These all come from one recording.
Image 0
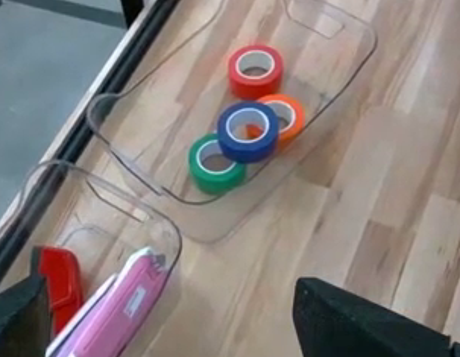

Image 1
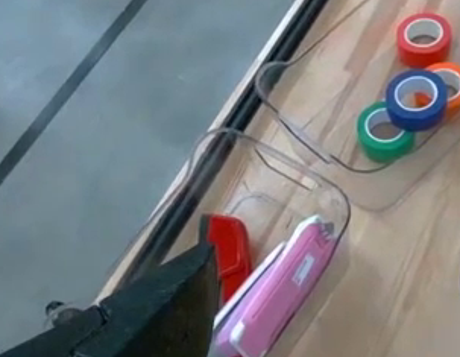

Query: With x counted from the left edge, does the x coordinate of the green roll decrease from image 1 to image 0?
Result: yes
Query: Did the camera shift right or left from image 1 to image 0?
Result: right
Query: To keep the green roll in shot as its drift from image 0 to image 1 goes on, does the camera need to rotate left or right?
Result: right
